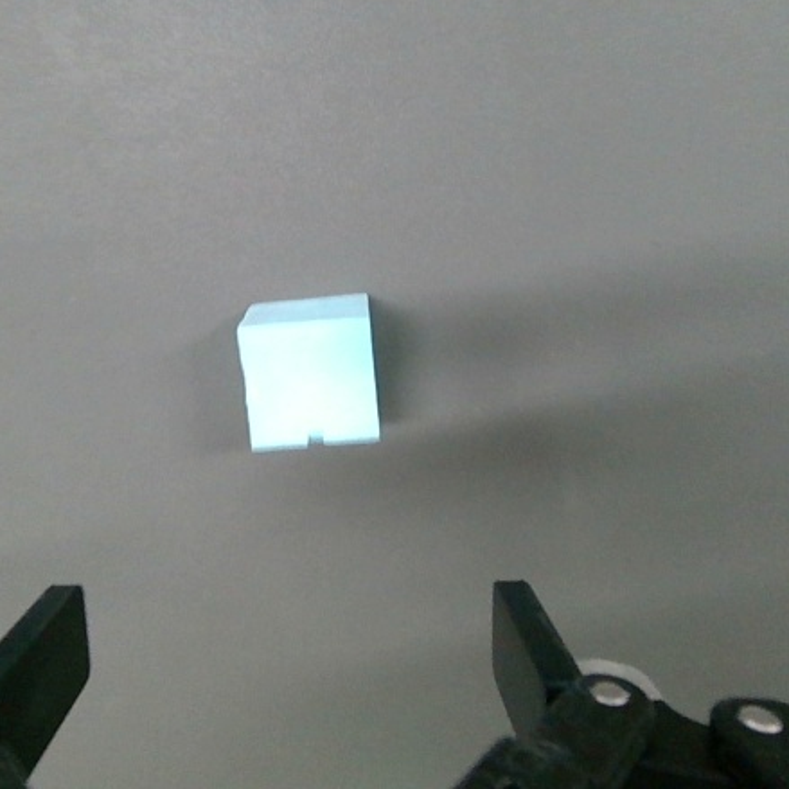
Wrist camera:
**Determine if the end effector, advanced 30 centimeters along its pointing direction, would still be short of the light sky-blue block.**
No.

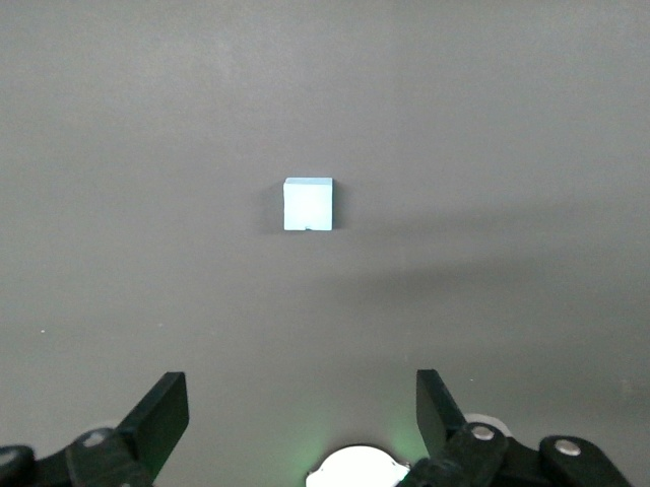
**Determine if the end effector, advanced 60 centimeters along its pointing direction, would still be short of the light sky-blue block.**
No.

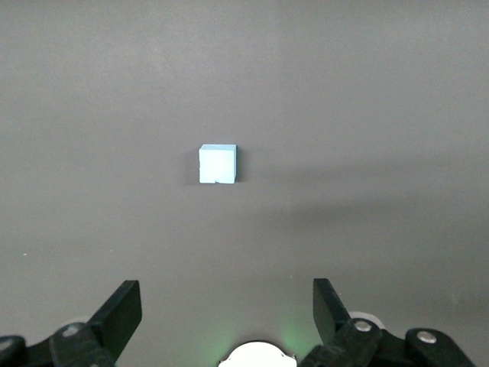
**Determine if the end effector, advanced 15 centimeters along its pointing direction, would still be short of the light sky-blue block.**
Yes.

